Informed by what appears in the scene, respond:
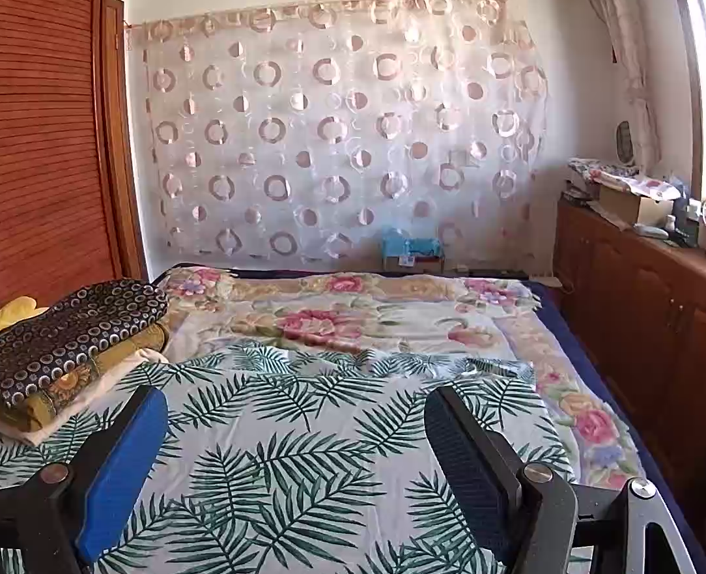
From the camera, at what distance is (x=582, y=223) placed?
1.812 m

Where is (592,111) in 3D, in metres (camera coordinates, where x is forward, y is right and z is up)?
(1.871, 1.416, 0.983)

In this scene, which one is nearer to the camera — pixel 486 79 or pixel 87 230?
pixel 87 230

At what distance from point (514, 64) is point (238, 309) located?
1895 mm

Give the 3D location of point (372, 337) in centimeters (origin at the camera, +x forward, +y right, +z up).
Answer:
(107.3, 5.2, -13.5)

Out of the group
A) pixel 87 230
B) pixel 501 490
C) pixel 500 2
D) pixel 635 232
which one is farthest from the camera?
pixel 500 2

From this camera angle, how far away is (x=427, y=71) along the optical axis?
6.267ft

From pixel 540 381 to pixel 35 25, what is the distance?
172.7cm

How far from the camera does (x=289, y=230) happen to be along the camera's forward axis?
7.358 feet

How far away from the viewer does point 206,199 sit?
87.09 inches

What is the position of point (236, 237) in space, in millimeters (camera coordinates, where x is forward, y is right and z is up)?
(2276, -677, 290)

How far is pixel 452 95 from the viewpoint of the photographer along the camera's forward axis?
1.935 metres

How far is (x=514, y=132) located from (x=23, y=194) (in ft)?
7.215

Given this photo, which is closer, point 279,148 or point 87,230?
point 87,230

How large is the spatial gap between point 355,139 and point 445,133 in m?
0.488

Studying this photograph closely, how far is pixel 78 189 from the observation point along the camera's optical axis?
111.7 cm

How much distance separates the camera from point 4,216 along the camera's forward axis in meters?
0.790

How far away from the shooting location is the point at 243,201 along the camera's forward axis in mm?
2204

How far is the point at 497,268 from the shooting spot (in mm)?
2187

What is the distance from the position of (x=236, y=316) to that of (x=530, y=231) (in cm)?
169.2

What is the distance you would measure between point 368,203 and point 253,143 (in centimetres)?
71.8

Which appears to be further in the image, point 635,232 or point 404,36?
point 404,36

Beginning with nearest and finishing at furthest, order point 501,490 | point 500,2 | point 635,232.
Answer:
point 501,490 < point 635,232 < point 500,2
